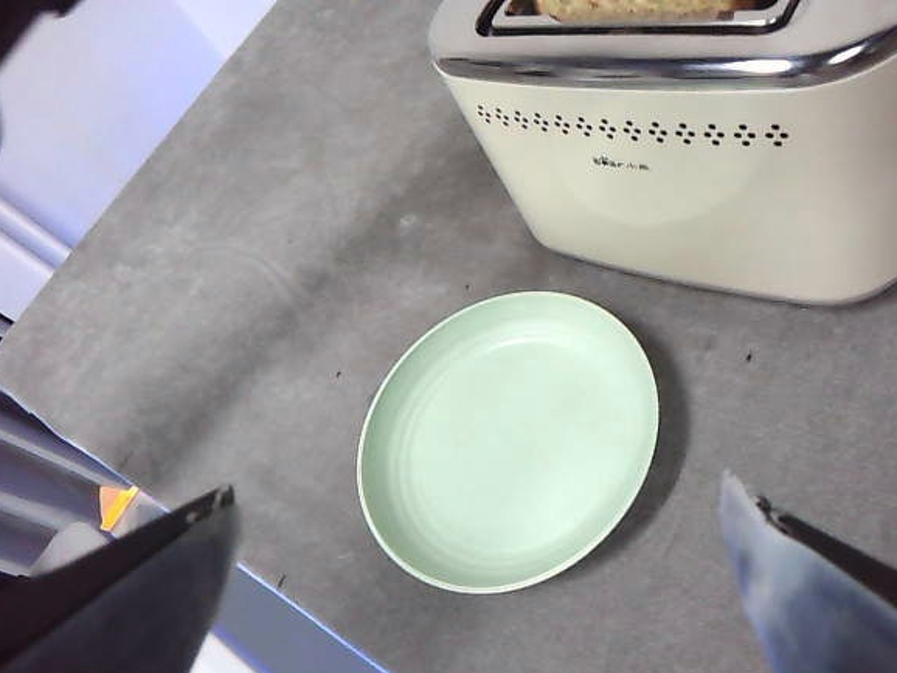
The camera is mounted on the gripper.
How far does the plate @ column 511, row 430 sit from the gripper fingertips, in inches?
Looks like 12.2 in.
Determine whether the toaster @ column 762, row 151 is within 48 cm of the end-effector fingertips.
Yes.
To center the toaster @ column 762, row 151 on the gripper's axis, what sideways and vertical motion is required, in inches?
It's 4.7 in to the right and 2.0 in up.
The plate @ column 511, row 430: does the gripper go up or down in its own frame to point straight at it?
To aim directly at the plate @ column 511, row 430, the end effector must shift, in its own frame, down.
